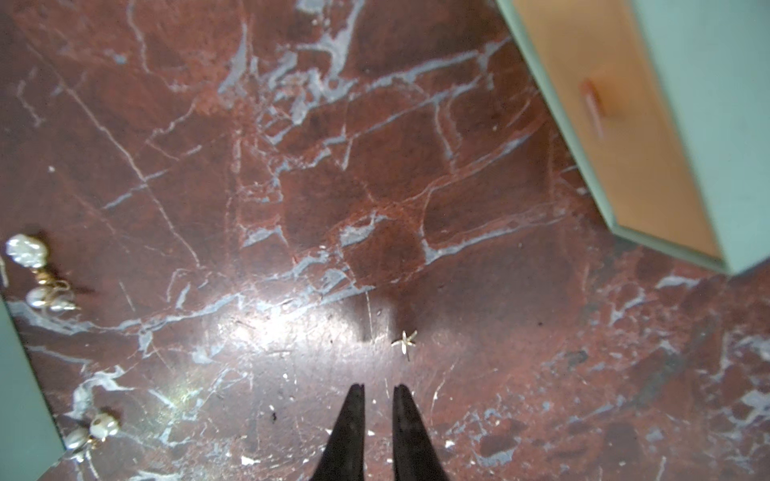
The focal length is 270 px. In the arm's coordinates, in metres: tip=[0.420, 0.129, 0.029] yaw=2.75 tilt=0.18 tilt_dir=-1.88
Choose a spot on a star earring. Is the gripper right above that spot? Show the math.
Star earring: at (404, 342)
Spot straight below the gripper: (379, 357)
Error right in the picture ≈ 0.010 m
Error up in the picture ≈ 0.006 m
Picture right, in the arm's axes = (cos(yaw), sin(yaw)) = (cos(2.75), sin(2.75)) = (-0.924, 0.382)
Picture up, in the arm's axes = (-sin(yaw), cos(yaw)) = (-0.382, -0.924)
Move = error right · picture right + error up · picture up = 0.010 · (-0.924, 0.382) + 0.006 · (-0.382, -0.924) = (-0.012, -0.002) m
Goal = tip + move = (0.420, 0.129) + (-0.012, -0.002) = (0.408, 0.127) m
Length of the move = √((-0.012)² + (-0.002)²) = 0.012 m
Lined up (within 0.02 m)? 0.012 < 0.02, so yes
